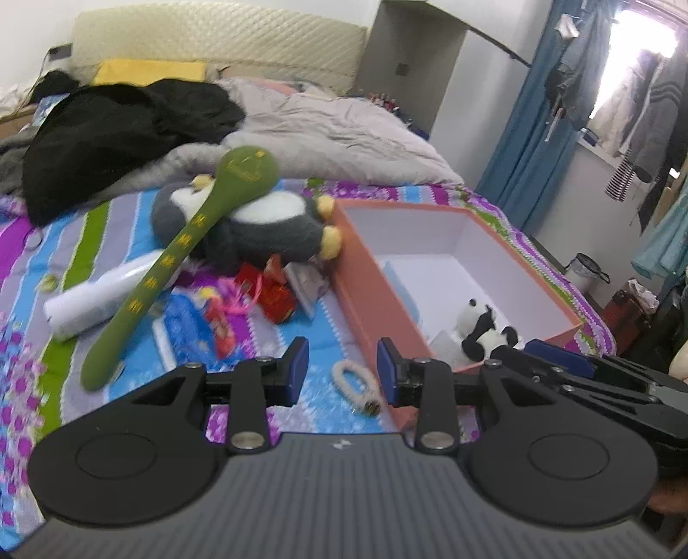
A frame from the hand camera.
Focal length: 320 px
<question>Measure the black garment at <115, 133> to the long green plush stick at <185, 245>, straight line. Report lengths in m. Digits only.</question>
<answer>0.342</answer>
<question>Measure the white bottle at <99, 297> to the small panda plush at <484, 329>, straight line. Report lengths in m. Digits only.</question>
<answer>0.549</answer>
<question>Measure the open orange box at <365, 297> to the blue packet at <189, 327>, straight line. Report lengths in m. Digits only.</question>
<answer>0.227</answer>
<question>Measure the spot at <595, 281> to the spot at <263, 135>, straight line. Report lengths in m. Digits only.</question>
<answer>2.255</answer>
